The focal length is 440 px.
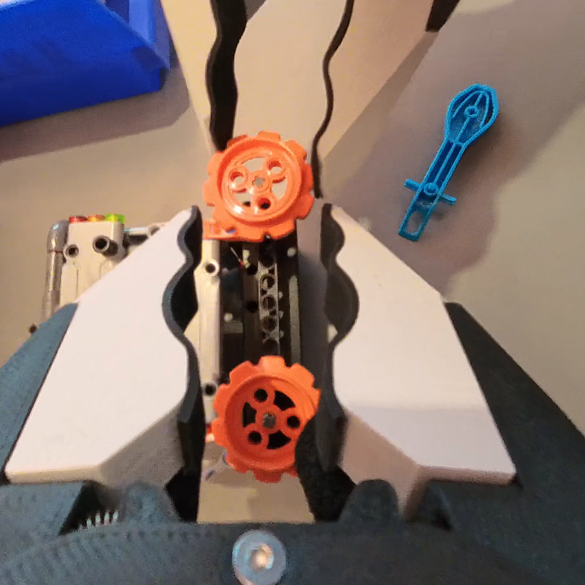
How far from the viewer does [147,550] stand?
52mm

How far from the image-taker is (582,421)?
22.5cm

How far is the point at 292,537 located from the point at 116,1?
380 mm

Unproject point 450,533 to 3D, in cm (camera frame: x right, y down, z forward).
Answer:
(1.9, 2.9, 5.8)

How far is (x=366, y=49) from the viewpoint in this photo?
105 mm

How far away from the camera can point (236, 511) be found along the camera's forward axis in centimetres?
24.1

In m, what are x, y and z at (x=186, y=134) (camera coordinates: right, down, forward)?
(-0.074, -0.109, 0.281)

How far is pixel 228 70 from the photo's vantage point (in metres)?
0.131

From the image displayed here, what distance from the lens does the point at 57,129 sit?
29.8 centimetres

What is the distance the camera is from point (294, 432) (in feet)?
0.494

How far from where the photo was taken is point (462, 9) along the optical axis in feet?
0.871

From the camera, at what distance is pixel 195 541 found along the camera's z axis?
0.053 metres

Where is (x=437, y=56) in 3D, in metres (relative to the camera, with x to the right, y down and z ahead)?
(0.087, -0.147, 0.263)
